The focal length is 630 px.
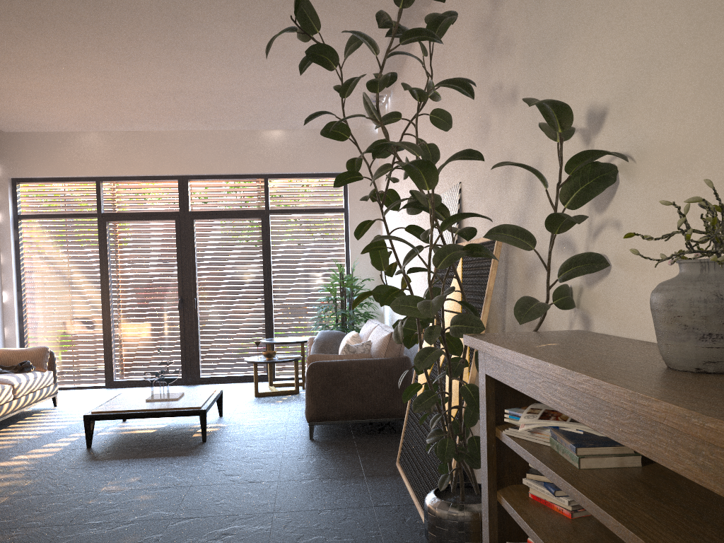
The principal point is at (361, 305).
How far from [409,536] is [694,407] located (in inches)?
104

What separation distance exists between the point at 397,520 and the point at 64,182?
7.17 m

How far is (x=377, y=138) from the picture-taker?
8.77 meters

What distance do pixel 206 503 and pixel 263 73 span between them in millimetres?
4094

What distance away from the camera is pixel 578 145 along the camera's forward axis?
93.0 inches

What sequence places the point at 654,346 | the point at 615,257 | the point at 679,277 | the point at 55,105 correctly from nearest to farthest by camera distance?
the point at 679,277 → the point at 654,346 → the point at 615,257 → the point at 55,105

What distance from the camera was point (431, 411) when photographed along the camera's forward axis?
2885 millimetres

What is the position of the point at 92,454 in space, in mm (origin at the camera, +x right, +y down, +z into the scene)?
(-2248, 1239, 5232)

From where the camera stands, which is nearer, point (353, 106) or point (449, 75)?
point (449, 75)

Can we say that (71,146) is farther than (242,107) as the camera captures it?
Yes

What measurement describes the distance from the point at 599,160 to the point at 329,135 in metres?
1.50

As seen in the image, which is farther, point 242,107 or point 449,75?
point 242,107

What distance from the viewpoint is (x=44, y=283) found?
8.63m

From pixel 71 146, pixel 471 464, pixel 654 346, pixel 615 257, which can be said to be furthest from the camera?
pixel 71 146

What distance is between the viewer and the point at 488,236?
228 centimetres

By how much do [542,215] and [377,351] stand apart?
10.2 ft

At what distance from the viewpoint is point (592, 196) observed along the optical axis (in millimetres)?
2065

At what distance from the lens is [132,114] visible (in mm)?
7367

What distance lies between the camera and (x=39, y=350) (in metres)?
7.21

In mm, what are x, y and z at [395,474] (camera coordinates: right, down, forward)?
(239, 1196, 4453)

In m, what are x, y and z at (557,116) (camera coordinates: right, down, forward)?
(0.65, -0.63, 2.08)

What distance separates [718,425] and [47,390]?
7509mm

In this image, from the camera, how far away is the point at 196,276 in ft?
28.6
